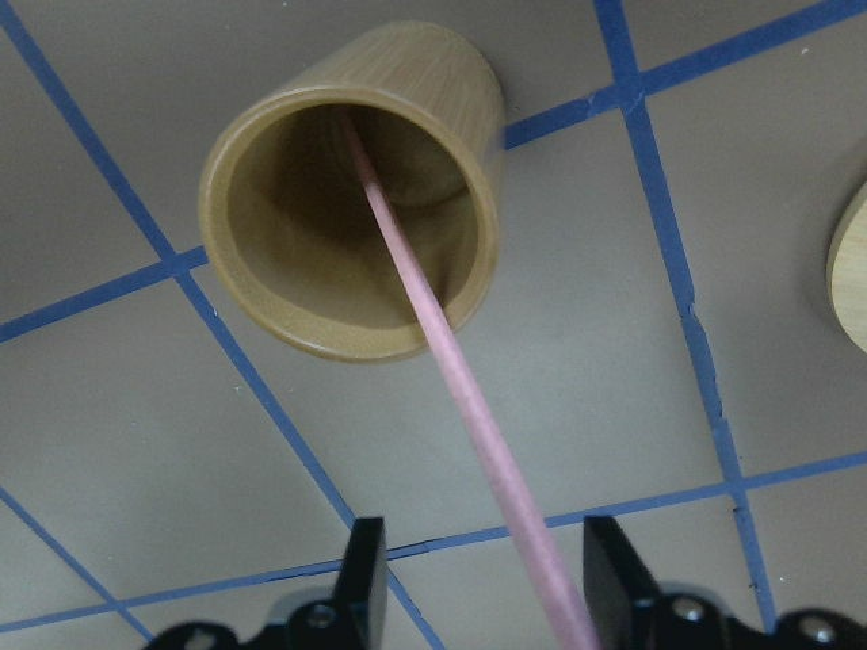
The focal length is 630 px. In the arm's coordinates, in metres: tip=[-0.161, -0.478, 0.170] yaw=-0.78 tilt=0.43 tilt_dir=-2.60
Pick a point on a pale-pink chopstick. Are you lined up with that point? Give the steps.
Pale-pink chopstick: at (564, 608)
Going straight down, the gripper lands at: (498, 276)
Offset right in the image: about 0.018 m
Offset up in the image: about 0.012 m (measured parallel to the ground, though from here the point appears below the landing spot)
Image right, in the arm's axes = (cos(yaw), sin(yaw)) = (cos(-0.78), sin(-0.78)) = (0.711, -0.703)
Image up, in the arm's axes = (-sin(yaw), cos(yaw)) = (0.703, 0.711)
Move = offset right * image right + offset up * image up = 0.018 * (0.711, -0.703) + 0.012 * (0.703, 0.711) = (0.021, -0.004) m
Goal = tip + move = (-0.161, -0.478) + (0.021, -0.004) = (-0.140, -0.482) m
Distance to move = sqrt(0.021^2 + (-0.004)^2) = 0.021 m
Lined up (within 0.02 m)? 0.021 >= 0.02, so no
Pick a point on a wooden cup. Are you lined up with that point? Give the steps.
Wooden cup: at (293, 240)
Going straight down, the gripper lands at: (498, 276)
Offset right in the image: about -0.069 m
Offset up in the image: about 0.051 m
Image right, in the arm's axes = (cos(yaw), sin(yaw)) = (cos(-0.78), sin(-0.78)) = (0.711, -0.703)
Image up, in the arm's axes = (-sin(yaw), cos(yaw)) = (0.703, 0.711)
Move = offset right * image right + offset up * image up = -0.069 * (0.711, -0.703) + 0.051 * (0.703, 0.711) = (-0.013, 0.085) m
Goal = tip + move = (-0.161, -0.478) + (-0.013, 0.085) = (-0.174, -0.393) m
Distance to move = sqrt((-0.013)^2 + 0.085^2) = 0.086 m
Lined up (within 0.02 m)? 0.086 >= 0.02, so no
